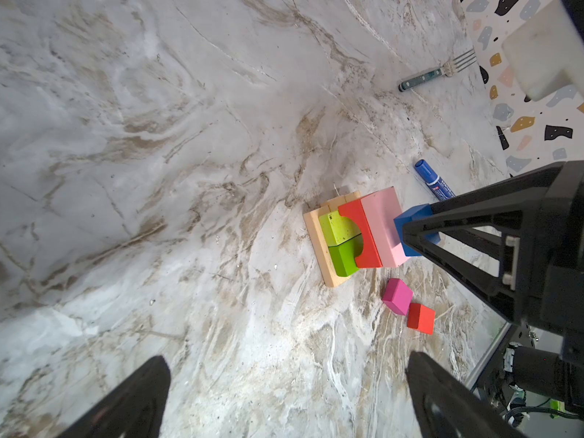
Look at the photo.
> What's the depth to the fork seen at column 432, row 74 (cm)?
The fork seen at column 432, row 74 sits about 41.5 cm away.
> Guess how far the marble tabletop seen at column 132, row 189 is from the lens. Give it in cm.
It's roughly 18.4 cm from the lens.
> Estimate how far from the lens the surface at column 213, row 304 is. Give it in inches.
Around 7.9 in.
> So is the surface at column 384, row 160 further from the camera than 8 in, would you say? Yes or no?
yes
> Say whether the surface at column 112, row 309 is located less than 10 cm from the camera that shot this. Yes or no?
no
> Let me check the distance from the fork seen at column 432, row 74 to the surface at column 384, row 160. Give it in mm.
Just about 196 mm.
